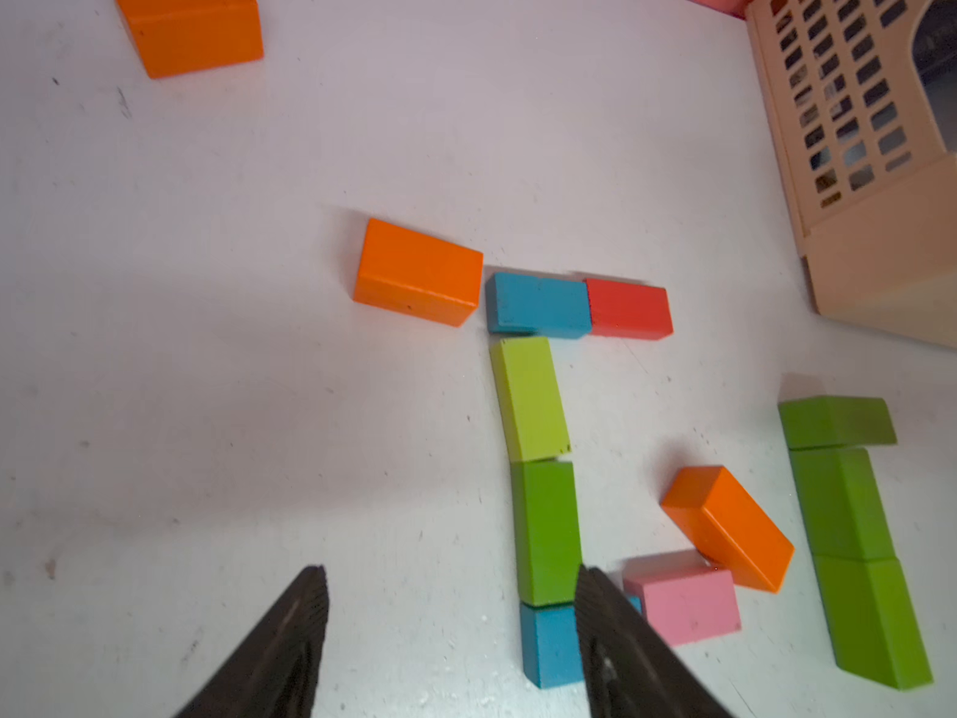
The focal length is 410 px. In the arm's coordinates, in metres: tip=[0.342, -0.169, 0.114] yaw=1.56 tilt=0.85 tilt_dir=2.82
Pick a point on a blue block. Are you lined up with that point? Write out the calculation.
Blue block: pixel (532, 306)
Where the gripper would land, going straight down: (374, 550)
Error right in the image ≈ 0.079 m
Error up in the image ≈ 0.117 m
Image right, in the arm's axes = (cos(yaw), sin(yaw)) = (cos(1.56), sin(1.56)) = (0.011, 1.000)
Image up, in the arm's axes = (-sin(yaw), cos(yaw)) = (-1.000, 0.011)
Move = error right × image right + error up × image up = 0.079 × (0.011, 1.000) + 0.117 × (-1.000, 0.011) = (-0.116, 0.080) m
Target = tip + move = (0.342, -0.169) + (-0.116, 0.080) = (0.226, -0.089) m
Length of the move = √((-0.116)² + 0.080²) = 0.141 m
Lined up (within 0.02 m)? 0.141 ≥ 0.02, so no
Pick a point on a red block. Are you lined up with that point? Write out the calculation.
Red block: pixel (630, 308)
Where the gripper would land, going straight down: (374, 550)
Error right in the image ≈ 0.145 m
Error up in the image ≈ 0.124 m
Image right, in the arm's axes = (cos(yaw), sin(yaw)) = (cos(1.56), sin(1.56)) = (0.011, 1.000)
Image up, in the arm's axes = (-sin(yaw), cos(yaw)) = (-1.000, 0.011)
Move = error right × image right + error up × image up = 0.145 × (0.011, 1.000) + 0.124 × (-1.000, 0.011) = (-0.122, 0.146) m
Target = tip + move = (0.342, -0.169) + (-0.122, 0.146) = (0.220, -0.023) m
Length of the move = √((-0.122)² + 0.146²) = 0.190 m
Lined up (within 0.02 m)? 0.190 ≥ 0.02, so no
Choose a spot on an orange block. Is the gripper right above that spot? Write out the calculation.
Orange block: pixel (707, 504)
Where the gripper would land, going straight down: (374, 550)
Error right in the image ≈ 0.168 m
Error up in the image ≈ 0.018 m
Image right, in the arm's axes = (cos(yaw), sin(yaw)) = (cos(1.56), sin(1.56)) = (0.011, 1.000)
Image up, in the arm's axes = (-sin(yaw), cos(yaw)) = (-1.000, 0.011)
Move = error right × image right + error up × image up = 0.168 × (0.011, 1.000) + 0.018 × (-1.000, 0.011) = (-0.016, 0.168) m
Target = tip + move = (0.342, -0.169) + (-0.016, 0.168) = (0.326, -0.001) m
Length of the move = √((-0.016)² + 0.168²) = 0.169 m
Lined up (within 0.02 m)? 0.169 ≥ 0.02, so no
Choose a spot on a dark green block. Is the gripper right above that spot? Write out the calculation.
Dark green block: pixel (878, 646)
Where the gripper would land, going straight down: (374, 550)
Error right in the image ≈ 0.283 m
Error up in the image ≈ -0.054 m
Image right, in the arm's axes = (cos(yaw), sin(yaw)) = (cos(1.56), sin(1.56)) = (0.011, 1.000)
Image up, in the arm's axes = (-sin(yaw), cos(yaw)) = (-1.000, 0.011)
Move = error right × image right + error up × image up = 0.283 × (0.011, 1.000) + (-0.054) × (-1.000, 0.011) = (0.057, 0.282) m
Target = tip + move = (0.342, -0.169) + (0.057, 0.282) = (0.399, 0.113) m
Length of the move = √(0.057² + 0.282²) = 0.288 m
Lined up (within 0.02 m)? 0.288 ≥ 0.02, so no
